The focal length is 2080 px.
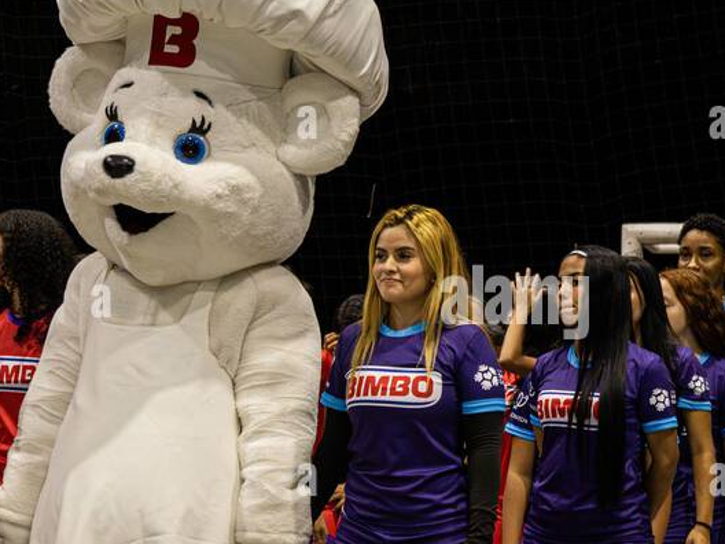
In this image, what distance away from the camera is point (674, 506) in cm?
739

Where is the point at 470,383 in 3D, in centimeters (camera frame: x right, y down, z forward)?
(31, 33, 606)

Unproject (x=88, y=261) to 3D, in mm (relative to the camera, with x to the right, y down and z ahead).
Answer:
(-851, -30, 6584)

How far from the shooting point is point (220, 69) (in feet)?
21.1

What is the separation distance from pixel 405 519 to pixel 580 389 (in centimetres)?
102

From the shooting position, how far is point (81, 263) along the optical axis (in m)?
6.61

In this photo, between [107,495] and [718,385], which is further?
[718,385]

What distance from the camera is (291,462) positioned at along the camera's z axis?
20.1 feet

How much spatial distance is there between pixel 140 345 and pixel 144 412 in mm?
226

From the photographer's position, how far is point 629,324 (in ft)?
22.5

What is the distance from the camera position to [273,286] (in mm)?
6432

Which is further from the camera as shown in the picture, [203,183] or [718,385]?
[718,385]

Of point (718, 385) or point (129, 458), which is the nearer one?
point (129, 458)

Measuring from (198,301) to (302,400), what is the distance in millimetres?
442

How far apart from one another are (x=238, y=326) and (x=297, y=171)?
533 millimetres

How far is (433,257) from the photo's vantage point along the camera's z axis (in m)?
6.18

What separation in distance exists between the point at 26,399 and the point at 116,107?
3.09 ft

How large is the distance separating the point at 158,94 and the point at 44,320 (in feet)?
5.11

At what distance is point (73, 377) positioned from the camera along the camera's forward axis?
255 inches

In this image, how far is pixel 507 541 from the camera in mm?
6604

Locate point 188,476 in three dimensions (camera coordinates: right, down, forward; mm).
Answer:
(-503, 592, 6083)
